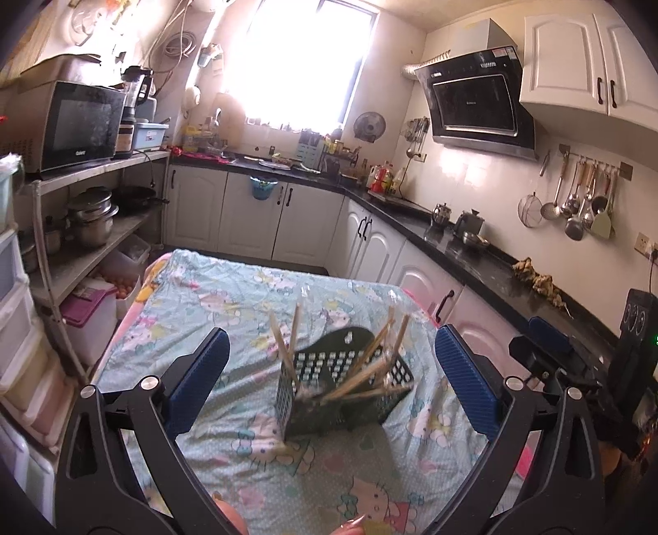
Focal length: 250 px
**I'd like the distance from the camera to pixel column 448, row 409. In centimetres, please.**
40.5

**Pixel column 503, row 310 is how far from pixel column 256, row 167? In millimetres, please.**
1610

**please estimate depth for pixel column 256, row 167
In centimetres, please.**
159.0

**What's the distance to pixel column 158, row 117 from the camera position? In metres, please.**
1.327

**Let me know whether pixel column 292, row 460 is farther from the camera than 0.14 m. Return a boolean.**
True

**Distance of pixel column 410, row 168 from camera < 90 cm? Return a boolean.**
False

